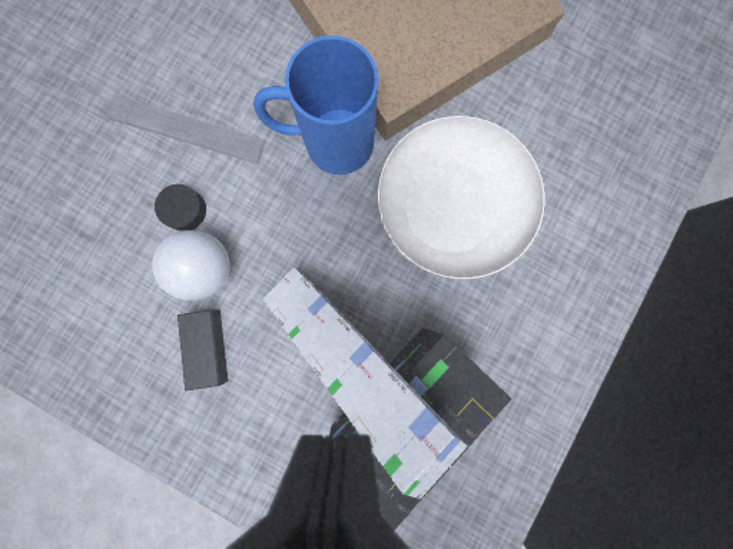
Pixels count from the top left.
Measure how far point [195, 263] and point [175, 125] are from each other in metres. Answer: 0.171
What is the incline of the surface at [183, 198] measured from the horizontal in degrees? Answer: 0
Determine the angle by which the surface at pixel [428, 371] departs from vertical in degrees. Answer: 90
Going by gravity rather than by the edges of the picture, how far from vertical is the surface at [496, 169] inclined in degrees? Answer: 58
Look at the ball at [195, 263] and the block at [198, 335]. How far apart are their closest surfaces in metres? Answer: 0.012
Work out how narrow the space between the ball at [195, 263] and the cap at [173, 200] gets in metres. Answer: 0.014
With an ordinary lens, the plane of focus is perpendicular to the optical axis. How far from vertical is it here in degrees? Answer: 85
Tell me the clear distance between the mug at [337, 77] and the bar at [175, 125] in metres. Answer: 0.026
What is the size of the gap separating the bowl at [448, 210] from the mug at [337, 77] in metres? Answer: 0.023
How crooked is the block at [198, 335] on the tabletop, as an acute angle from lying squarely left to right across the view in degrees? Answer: 82
